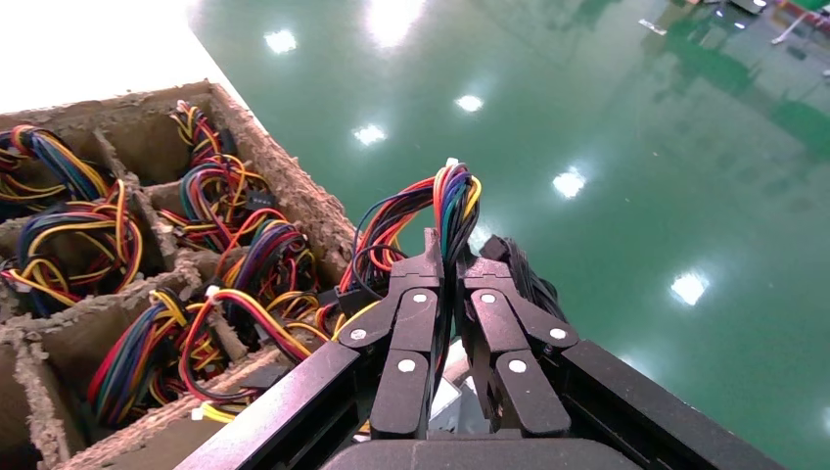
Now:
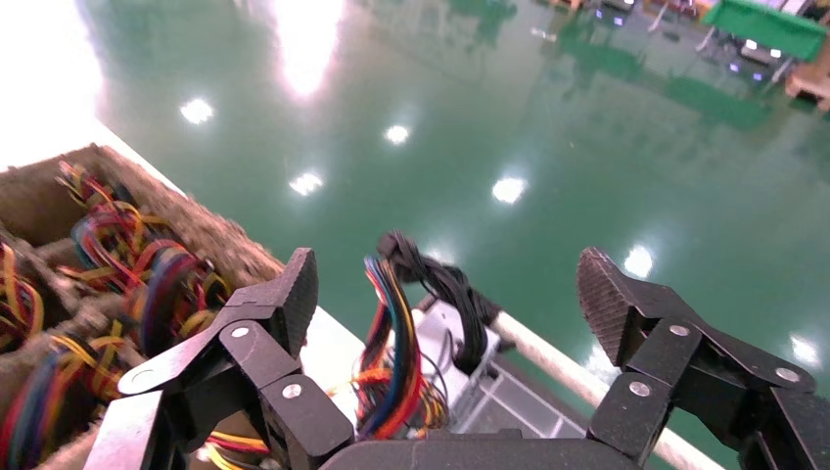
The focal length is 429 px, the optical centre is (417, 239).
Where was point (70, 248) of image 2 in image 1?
[176, 192]
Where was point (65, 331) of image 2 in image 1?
[163, 284]
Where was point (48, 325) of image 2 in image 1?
[146, 270]
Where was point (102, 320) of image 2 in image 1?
[196, 279]
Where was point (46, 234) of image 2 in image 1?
[149, 165]
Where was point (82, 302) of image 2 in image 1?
[179, 252]
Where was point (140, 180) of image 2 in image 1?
[248, 132]
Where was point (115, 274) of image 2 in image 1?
[212, 228]
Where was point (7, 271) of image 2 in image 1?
[117, 205]
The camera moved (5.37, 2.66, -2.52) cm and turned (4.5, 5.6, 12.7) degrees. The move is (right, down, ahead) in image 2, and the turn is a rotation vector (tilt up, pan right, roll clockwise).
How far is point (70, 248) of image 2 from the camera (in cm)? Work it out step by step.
Match in image 1: (176, 192)
Lens distortion: small
Without the rotation = (176, 192) rotated by (-4.5, -5.6, -12.7) degrees = (117, 286)
Parallax in x = 117 - 70 = 47 px
Pixels from centre = 117 - 417 = -300 px
Depth = (focal length · move right - pixels from centre · move ahead) / parallax = (429 · 5.37 - (-300) · (-2.52)) / 47 = (2303.73 - 756) / 47 = 1547.73 / 47 = 32.9 cm
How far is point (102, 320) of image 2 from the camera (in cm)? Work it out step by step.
Match in image 1: (196, 279)
Lens distortion: small
Without the rotation = (196, 279) rotated by (-4.5, -5.6, -12.7) degrees = (156, 373)
Parallax in x = 156 - 102 = 54 px
Pixels from centre = 156 - 417 = -261 px
Depth = (focal length · move right - pixels from centre · move ahead) / parallax = (429 · 5.37 - (-261) · (-2.52)) / 54 = (2303.73 - 657.72) / 54 = 1646.01 / 54 = 30.5 cm
